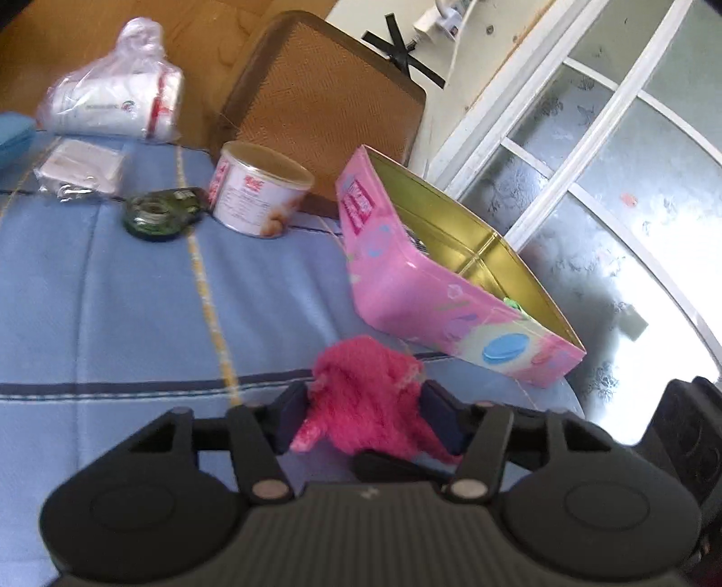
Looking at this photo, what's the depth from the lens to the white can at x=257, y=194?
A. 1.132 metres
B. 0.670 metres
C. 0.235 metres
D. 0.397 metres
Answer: C
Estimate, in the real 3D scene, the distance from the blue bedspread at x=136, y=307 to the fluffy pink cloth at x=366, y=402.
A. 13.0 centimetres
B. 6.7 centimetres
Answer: A
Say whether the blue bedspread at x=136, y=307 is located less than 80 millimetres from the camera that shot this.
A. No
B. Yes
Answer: A
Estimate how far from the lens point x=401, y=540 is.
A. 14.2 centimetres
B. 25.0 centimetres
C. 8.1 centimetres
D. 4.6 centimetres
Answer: D
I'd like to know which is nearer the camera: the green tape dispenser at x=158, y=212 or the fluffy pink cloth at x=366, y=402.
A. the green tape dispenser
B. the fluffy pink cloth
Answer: B
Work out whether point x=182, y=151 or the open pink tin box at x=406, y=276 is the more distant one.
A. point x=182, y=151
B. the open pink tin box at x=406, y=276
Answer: A
